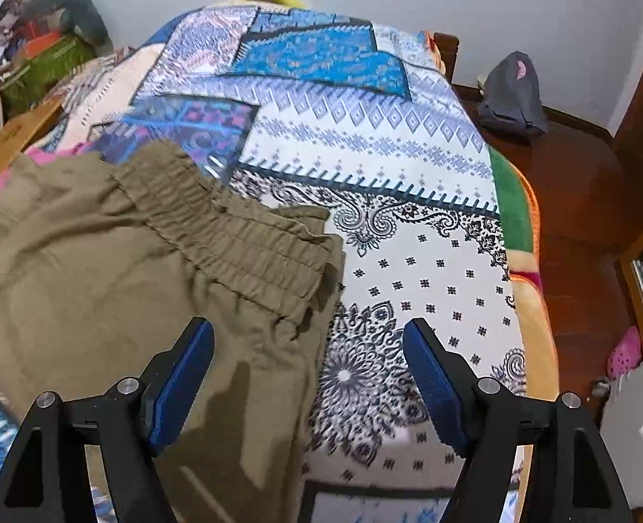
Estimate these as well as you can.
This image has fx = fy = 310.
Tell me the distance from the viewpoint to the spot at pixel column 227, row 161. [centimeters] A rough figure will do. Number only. 24
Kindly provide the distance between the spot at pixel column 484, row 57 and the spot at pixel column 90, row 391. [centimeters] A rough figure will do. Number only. 175
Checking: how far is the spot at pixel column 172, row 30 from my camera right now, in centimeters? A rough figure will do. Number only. 46
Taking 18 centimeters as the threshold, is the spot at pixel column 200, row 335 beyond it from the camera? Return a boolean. false
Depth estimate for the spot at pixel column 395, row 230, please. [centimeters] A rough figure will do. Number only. 23
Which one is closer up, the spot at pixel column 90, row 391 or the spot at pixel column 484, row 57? spot at pixel column 90, row 391
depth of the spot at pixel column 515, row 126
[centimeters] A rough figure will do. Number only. 105
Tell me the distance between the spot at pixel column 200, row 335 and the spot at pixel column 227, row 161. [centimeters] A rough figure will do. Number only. 18
